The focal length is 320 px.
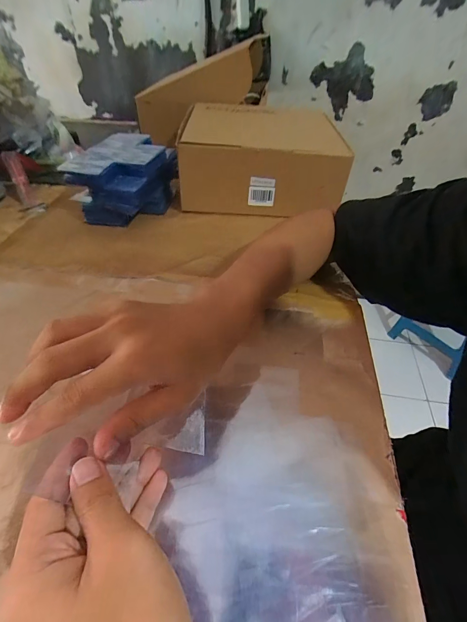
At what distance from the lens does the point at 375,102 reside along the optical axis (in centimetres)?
130.1

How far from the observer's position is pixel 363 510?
0.23 metres

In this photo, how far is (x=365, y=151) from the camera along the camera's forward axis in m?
1.40

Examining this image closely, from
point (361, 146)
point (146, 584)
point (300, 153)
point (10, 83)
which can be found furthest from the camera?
point (361, 146)

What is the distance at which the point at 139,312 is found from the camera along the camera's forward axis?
224mm

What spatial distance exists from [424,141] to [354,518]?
160.2cm

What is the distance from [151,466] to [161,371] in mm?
69

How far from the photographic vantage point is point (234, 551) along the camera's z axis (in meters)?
0.20

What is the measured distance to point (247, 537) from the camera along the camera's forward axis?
0.20m

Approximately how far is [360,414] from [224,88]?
763mm

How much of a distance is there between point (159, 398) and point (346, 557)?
0.15 metres

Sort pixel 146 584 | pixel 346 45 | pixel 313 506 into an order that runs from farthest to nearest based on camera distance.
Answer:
pixel 346 45
pixel 313 506
pixel 146 584

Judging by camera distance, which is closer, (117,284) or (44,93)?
(117,284)

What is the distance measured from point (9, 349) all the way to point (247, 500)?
27.4cm

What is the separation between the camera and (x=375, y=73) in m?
1.24

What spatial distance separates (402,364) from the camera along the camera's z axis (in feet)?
4.87

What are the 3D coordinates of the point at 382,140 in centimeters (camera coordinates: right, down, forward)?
(63.8, -73.1, 137.9)

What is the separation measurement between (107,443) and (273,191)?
443 mm

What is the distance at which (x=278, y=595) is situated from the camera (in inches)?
7.38

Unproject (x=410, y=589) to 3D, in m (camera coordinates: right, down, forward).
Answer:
(0.108, 0.171, 0.197)

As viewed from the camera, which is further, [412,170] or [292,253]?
[412,170]

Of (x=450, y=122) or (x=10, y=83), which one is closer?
(x=10, y=83)

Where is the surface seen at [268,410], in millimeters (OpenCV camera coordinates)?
(31, 86, 279)
